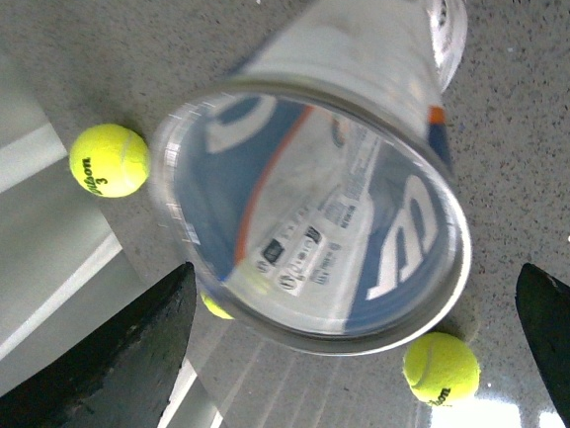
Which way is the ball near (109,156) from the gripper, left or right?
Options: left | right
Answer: left
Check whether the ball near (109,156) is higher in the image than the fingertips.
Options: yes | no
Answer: yes
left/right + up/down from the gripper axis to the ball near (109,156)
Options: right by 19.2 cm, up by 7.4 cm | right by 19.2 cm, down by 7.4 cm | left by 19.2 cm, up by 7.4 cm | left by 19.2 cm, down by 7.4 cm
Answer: left by 19.2 cm, down by 7.4 cm
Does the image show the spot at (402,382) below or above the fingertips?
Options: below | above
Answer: below
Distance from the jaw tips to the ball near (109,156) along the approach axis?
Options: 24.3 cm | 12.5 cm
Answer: 24.3 cm
